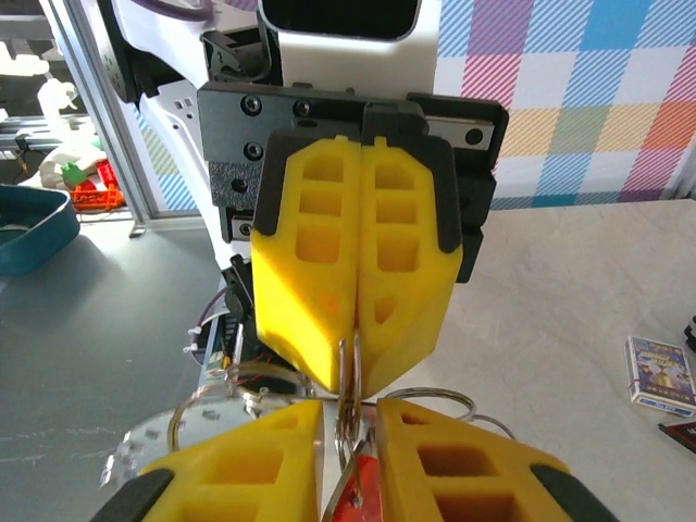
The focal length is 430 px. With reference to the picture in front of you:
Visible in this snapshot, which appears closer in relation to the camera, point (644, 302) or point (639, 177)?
point (644, 302)

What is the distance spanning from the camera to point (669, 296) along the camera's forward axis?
1.961 ft

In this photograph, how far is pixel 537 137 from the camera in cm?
74.4

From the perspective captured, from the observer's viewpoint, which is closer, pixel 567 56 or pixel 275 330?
pixel 275 330

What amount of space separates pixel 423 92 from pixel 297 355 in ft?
0.333

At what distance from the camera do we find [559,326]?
0.563 metres

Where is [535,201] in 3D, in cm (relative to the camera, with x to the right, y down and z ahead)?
(37.7, -11.9, 83.4)

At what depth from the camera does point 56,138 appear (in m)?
1.020

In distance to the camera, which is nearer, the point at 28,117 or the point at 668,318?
the point at 668,318

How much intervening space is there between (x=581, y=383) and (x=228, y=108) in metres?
0.519

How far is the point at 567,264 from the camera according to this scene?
2.147ft

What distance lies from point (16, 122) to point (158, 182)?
0.646 m

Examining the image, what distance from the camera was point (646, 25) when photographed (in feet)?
2.086

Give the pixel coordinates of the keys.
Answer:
(363,495)

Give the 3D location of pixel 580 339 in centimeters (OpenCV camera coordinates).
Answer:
(30.5, 9.9, 54.5)

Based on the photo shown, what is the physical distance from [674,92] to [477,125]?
796mm

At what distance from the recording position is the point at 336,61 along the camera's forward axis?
0.140 m

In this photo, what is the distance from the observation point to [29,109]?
1.091 metres
